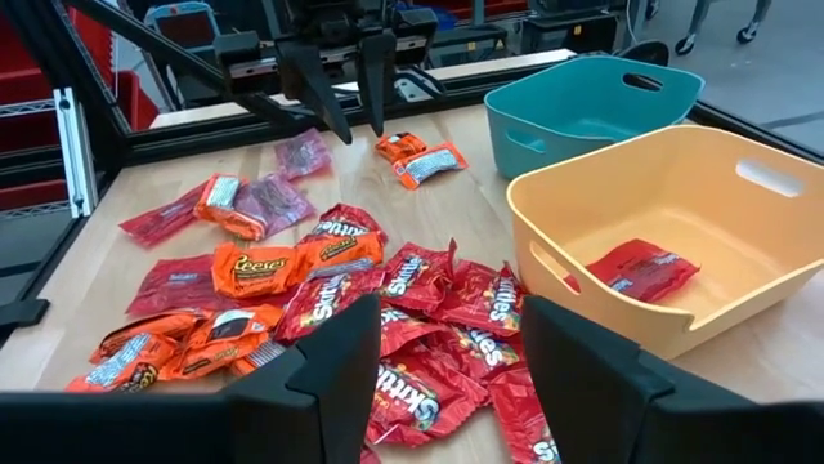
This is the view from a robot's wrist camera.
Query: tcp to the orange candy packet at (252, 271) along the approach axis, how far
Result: About 21 centimetres.
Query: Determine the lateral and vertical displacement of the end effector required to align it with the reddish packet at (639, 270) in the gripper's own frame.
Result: 16 centimetres to the right, 8 centimetres down.
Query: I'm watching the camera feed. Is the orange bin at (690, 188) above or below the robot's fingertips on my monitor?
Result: Above.
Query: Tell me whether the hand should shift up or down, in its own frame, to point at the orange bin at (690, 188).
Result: Down.
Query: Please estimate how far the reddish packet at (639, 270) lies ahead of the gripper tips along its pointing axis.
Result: About 19 centimetres.
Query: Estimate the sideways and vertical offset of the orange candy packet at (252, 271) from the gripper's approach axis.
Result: 14 centimetres to the left, 9 centimetres down.
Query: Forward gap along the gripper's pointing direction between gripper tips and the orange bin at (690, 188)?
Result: About 25 centimetres.
